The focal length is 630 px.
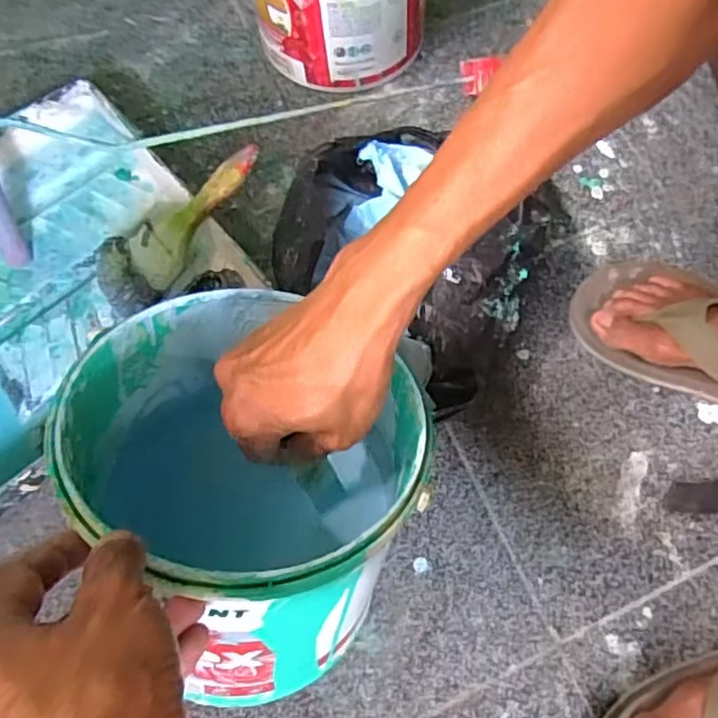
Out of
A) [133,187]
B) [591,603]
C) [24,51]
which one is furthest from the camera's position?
[24,51]

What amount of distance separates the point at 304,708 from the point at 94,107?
54.9cm

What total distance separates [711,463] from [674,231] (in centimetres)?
22.8

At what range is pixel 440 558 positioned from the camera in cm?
48.8

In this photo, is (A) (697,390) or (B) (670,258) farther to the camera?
(B) (670,258)

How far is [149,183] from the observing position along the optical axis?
58.8 cm

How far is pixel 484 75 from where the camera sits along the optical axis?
606 mm

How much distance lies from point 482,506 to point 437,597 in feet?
0.26

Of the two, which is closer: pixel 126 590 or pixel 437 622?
pixel 126 590

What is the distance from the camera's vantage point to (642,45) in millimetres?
244

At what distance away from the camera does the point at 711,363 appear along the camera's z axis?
481 millimetres

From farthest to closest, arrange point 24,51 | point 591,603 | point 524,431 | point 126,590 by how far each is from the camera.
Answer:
point 24,51 → point 524,431 → point 591,603 → point 126,590

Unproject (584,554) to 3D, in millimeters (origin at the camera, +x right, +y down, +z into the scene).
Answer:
(182, 156, 480)

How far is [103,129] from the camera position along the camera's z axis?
24.31 inches

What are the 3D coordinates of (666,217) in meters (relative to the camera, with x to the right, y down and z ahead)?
(0.306, -0.139, 0.589)

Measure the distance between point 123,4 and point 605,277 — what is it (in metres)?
0.62

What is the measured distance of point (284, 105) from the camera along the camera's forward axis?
2.196ft

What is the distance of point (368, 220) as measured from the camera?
51.2cm

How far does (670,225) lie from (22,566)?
58.5cm

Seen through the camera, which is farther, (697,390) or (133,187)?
(133,187)

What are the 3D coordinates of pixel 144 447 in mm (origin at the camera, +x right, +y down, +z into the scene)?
(-129, 55, 403)

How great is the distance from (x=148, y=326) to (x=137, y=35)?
1.656ft

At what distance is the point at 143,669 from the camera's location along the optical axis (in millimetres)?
186
